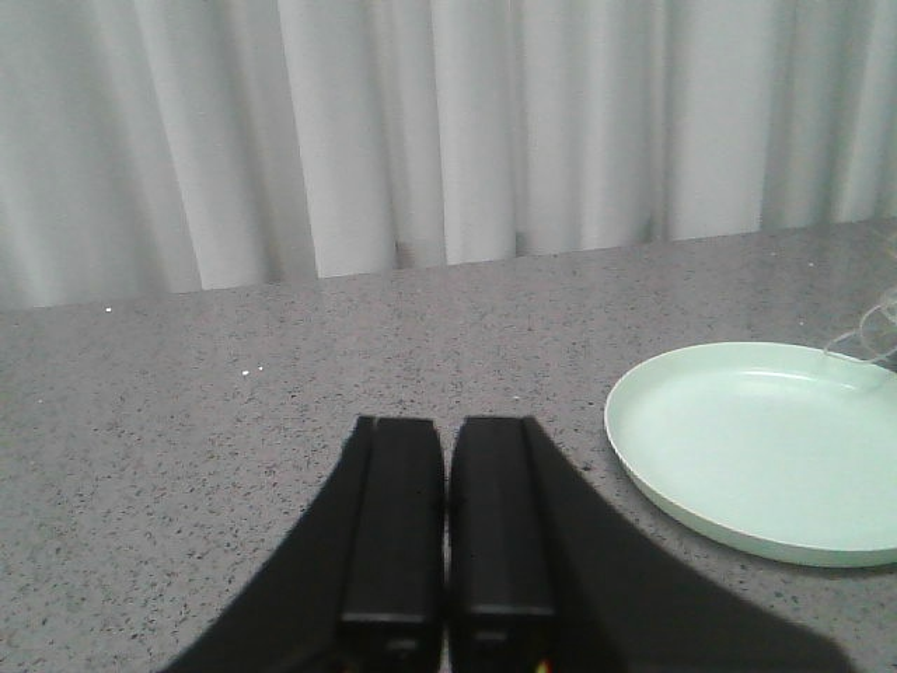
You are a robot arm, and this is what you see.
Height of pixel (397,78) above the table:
17.8 centimetres
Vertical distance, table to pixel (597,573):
18.9 centimetres
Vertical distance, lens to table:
24.5 centimetres
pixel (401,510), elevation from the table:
18.5 centimetres
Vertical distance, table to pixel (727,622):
18.9 centimetres
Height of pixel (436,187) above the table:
7.2 centimetres
